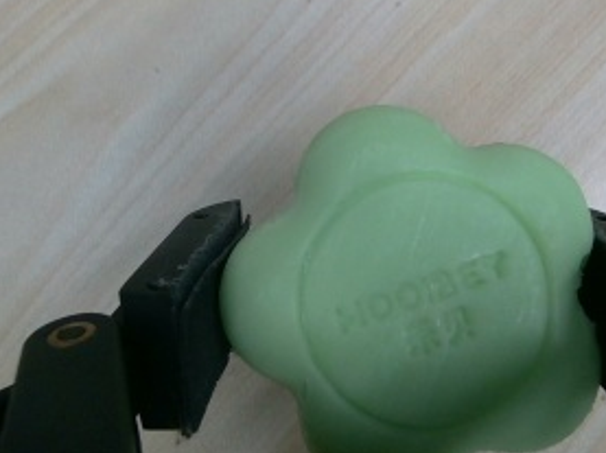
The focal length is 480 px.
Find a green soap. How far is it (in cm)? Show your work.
Location: (401, 307)
Opposite edges: (221, 291), (577, 280)
Size in pixels = sqrt((577 - 221)^2 + (291 - 280)^2) = 356 px
Actual size ≈ 5.7 cm
Depth = focal length * actual size / size in pixels = 480 * 5.7 / 356 = 7.7 cm
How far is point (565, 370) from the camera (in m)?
0.076
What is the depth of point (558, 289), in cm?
7.5
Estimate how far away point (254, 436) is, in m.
0.129
